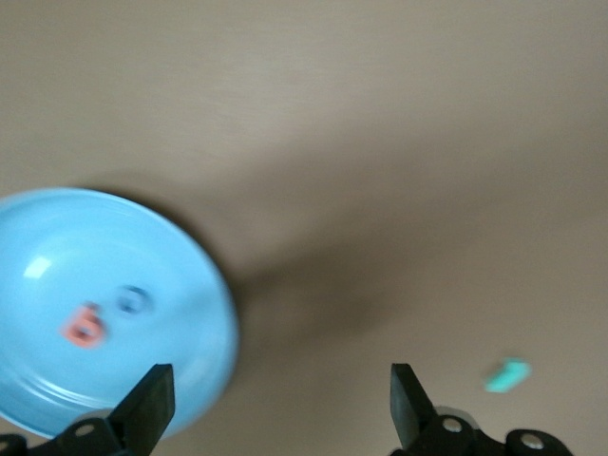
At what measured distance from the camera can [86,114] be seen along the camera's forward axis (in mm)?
241

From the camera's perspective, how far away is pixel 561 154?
262 mm

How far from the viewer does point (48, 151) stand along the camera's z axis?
0.246 meters

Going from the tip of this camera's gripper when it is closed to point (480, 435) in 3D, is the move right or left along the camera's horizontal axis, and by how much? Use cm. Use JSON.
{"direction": "right", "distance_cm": 5.9}

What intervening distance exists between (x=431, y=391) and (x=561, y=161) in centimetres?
20.7

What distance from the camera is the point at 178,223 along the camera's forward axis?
262 mm

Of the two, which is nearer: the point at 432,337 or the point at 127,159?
the point at 127,159

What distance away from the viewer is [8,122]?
0.240m

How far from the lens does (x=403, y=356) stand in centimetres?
29.8

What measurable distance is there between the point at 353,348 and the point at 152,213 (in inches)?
7.16

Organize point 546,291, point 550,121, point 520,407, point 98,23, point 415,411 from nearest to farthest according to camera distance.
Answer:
point 415,411
point 98,23
point 550,121
point 546,291
point 520,407

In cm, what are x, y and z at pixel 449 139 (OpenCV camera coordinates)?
(10.0, -6.5, 25.6)

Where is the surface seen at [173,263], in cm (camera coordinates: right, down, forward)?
(-9.5, 2.2, 26.1)

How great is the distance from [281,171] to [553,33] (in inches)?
7.94

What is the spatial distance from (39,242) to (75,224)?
3.0cm

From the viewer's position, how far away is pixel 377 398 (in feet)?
1.008

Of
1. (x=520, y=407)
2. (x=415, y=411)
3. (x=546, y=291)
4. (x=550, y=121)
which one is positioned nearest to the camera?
(x=415, y=411)

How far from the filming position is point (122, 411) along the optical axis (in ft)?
0.376

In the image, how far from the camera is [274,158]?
9.98 inches

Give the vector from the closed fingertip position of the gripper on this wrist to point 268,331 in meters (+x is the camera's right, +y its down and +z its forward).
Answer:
(-0.020, 0.015, 0.122)

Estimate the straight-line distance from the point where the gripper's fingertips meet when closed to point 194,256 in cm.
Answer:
11.8

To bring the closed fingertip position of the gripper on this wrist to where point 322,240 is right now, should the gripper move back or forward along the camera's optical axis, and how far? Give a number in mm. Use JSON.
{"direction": "forward", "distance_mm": 106}

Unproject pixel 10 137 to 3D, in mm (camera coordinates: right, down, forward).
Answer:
(-197, -63, 242)

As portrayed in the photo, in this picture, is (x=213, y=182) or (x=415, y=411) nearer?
(x=415, y=411)

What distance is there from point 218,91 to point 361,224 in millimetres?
133

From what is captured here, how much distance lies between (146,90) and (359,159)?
0.148m

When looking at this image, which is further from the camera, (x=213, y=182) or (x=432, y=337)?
(x=432, y=337)
